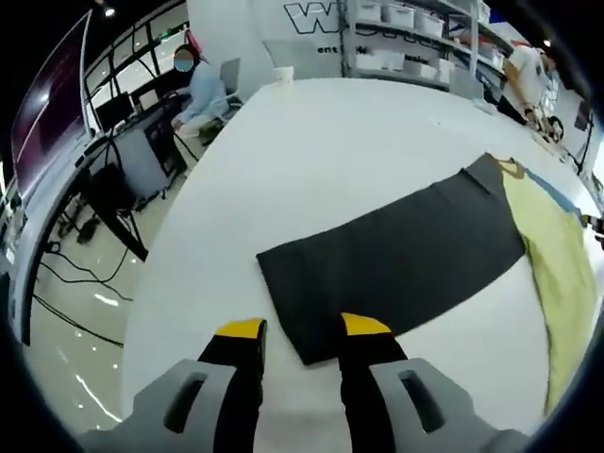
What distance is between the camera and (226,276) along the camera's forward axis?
153 mm

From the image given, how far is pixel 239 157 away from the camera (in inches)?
10.99

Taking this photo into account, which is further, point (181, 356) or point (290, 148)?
point (290, 148)

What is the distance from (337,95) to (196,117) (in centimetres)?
141.6

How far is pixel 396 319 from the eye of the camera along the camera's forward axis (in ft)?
0.388

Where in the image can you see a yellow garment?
(557, 255)

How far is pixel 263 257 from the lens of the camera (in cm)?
16.1

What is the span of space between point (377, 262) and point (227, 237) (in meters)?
0.136

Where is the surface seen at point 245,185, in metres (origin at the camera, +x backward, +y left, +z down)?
(-0.229, 0.072, -0.049)

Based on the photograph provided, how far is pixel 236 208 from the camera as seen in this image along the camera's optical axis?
20.6cm

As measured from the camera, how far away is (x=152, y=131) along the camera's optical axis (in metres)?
1.223

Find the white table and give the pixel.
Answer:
(311, 142)

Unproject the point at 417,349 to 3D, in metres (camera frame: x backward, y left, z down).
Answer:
(-0.102, -0.077, 0.085)

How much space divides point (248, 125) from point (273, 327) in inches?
15.04

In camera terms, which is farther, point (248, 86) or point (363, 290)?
point (248, 86)

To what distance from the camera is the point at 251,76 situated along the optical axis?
5.506ft

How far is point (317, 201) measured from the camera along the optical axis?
0.658ft

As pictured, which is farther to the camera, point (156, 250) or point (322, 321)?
point (156, 250)

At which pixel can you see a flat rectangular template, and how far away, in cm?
(396,255), 15.0 cm

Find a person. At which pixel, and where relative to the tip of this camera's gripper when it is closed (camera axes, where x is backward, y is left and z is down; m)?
(200, 90), offset (-1.084, 0.875, -1.182)

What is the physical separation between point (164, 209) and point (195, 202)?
1686mm
